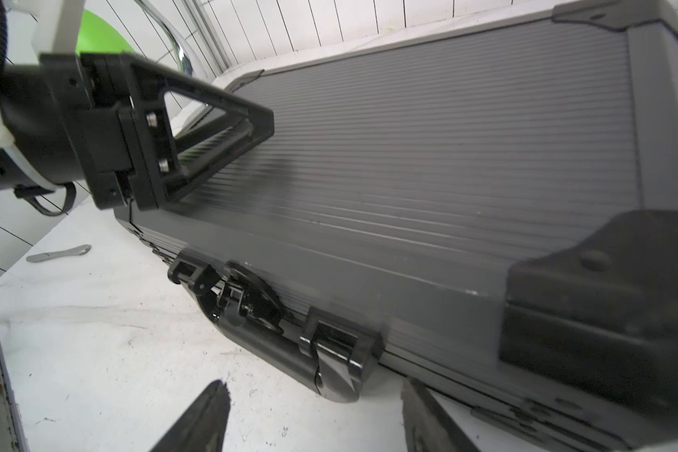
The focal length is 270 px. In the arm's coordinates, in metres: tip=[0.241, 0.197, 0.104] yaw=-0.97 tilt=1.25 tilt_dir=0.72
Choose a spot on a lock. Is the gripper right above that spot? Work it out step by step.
Lock: pixel (251, 297)
Where the gripper would land: (369, 443)
Offset right in the image ≈ -0.040 m
Offset up in the image ≈ 0.049 m
Image right, in the arm's axes = (cos(yaw), sin(yaw)) = (cos(-0.97), sin(-0.97)) = (0.565, -0.825)
Image up, in the arm's axes = (-sin(yaw), cos(yaw)) = (0.825, 0.565)
Move = offset right × image right + offset up × image up = -0.040 × (0.565, -0.825) + 0.049 × (0.825, 0.565) = (0.018, 0.061) m
Goal = tip + move = (0.241, 0.197) + (0.018, 0.061) = (0.259, 0.258) m
Distance to move = √(0.018² + 0.061²) = 0.064 m
Lined up (within 0.02 m)? 0.064 ≥ 0.02, so no
